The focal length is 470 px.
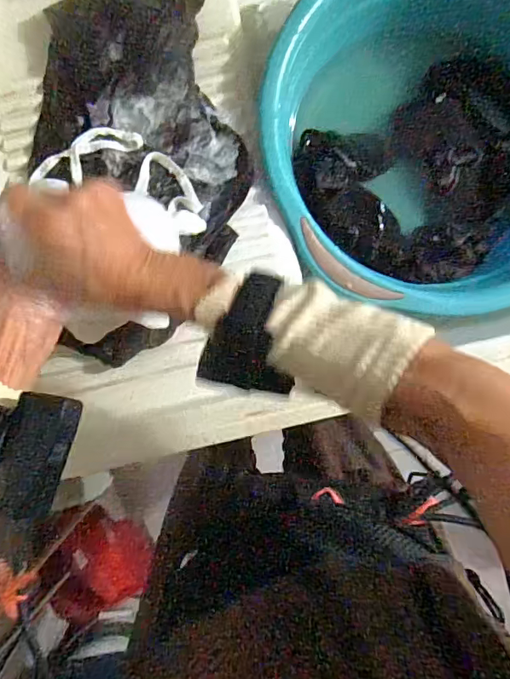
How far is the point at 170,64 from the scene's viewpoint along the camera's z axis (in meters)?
0.48

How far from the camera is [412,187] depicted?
585 mm

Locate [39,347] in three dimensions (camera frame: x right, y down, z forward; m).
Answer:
(-0.143, 0.004, 0.316)

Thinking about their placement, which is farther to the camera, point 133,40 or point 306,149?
point 306,149

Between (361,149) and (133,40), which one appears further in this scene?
(361,149)

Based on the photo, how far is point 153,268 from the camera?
311mm

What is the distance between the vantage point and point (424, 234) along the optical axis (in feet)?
1.91

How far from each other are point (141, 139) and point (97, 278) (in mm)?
253

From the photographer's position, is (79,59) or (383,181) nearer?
(79,59)

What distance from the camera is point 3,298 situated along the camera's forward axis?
0.982ft

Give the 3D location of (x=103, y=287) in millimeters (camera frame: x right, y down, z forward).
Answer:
(-95, -33, 296)

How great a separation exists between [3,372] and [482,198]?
1.761 ft

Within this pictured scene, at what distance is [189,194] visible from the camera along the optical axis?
472 mm

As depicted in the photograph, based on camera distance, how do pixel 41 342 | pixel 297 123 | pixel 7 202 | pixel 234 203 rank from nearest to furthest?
1. pixel 7 202
2. pixel 41 342
3. pixel 234 203
4. pixel 297 123

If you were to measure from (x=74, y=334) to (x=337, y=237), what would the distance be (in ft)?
1.04

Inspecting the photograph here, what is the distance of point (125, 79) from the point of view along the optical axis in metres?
0.48

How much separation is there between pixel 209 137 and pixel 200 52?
101 millimetres

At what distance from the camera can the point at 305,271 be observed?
18.94 inches

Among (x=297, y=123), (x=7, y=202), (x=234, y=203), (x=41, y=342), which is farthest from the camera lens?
(x=297, y=123)

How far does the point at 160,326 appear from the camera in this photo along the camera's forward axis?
43.4cm

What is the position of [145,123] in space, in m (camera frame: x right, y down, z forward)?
(-0.116, -0.229, 0.484)

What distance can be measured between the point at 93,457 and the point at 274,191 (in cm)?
31.8

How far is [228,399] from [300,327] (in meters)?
0.19
